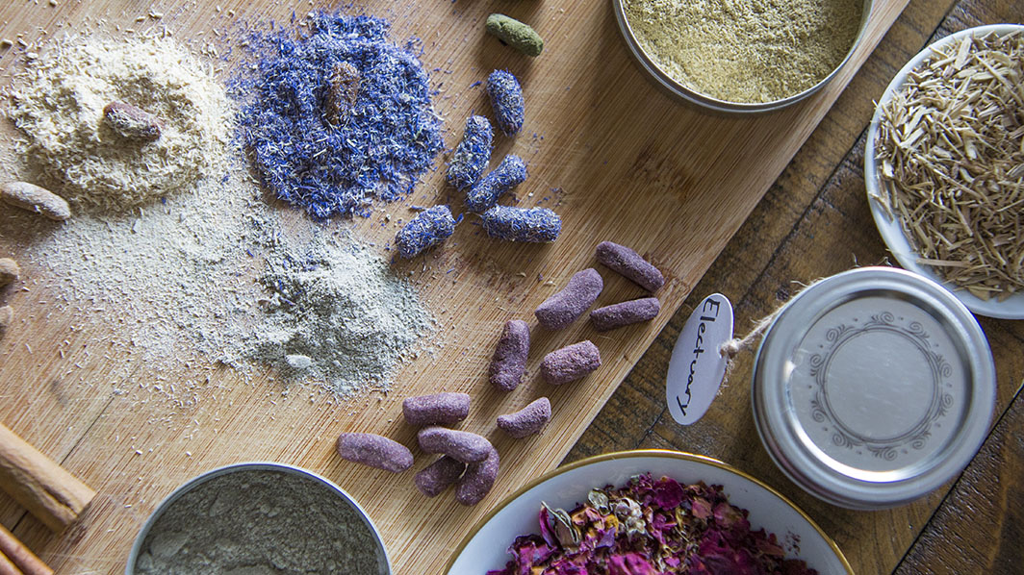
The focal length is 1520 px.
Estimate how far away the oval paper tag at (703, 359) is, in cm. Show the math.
Edges: (715, 293), (682, 425)
Actual size ≈ 4.1 cm
Size in pixels = √((715 − 682)² + (425 − 293)²) = 136 px
Depth = focal length × actual size / size in pixels = 1520 × 4.1 / 136 = 45.8 cm
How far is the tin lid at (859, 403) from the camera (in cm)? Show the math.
Edges: (751, 388), (997, 388)
Actual size ≈ 7.4 cm
Size in pixels = 997 − 751 = 246 px
Depth = focal length × actual size / size in pixels = 1520 × 7.4 / 246 = 45.7 cm
